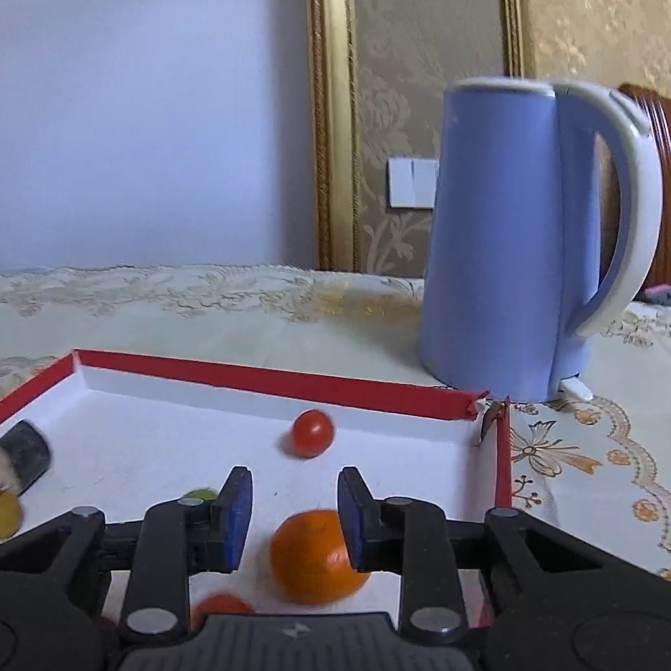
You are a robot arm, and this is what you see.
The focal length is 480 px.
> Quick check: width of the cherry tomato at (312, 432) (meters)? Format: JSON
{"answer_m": 0.026}
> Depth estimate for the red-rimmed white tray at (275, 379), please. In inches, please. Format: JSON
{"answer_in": 12.5}
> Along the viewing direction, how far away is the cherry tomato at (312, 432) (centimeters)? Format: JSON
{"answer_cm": 28.0}
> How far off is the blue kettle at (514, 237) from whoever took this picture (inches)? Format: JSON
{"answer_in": 11.5}
